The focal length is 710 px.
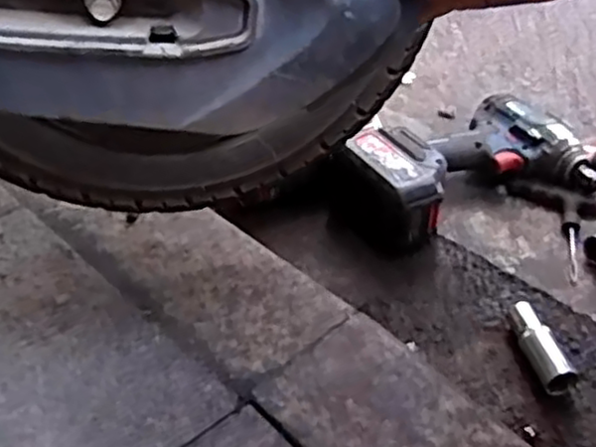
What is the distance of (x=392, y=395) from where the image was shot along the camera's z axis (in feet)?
1.575

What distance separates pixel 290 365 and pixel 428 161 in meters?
0.250

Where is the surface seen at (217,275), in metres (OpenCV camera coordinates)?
(-0.063, 0.041, 0.561)

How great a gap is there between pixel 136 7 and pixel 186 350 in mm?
262

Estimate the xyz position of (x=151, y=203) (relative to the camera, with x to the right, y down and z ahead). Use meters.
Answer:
(-0.108, -0.015, 0.531)

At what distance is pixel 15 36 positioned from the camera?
1.005 ft

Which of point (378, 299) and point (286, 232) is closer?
point (378, 299)

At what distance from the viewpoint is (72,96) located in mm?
329

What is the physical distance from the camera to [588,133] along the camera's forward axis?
82.4 cm

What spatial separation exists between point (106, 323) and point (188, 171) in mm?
124

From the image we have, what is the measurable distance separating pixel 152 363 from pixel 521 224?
38.1cm

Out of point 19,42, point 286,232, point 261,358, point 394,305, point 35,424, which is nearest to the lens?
point 19,42

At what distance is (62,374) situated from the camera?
18.93 inches

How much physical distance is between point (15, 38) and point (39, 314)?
0.884 ft

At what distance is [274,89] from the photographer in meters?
0.344

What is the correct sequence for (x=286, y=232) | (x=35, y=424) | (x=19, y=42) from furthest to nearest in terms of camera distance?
(x=286, y=232)
(x=35, y=424)
(x=19, y=42)

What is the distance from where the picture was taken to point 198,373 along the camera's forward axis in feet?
1.594

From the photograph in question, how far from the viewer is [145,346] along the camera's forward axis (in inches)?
19.79

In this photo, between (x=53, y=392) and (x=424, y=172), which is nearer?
(x=53, y=392)

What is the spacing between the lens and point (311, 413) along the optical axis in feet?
1.530

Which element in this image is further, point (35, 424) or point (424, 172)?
point (424, 172)

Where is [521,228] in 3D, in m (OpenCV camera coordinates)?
(0.215, 0.005, 0.679)

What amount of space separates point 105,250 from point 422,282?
27.1 cm
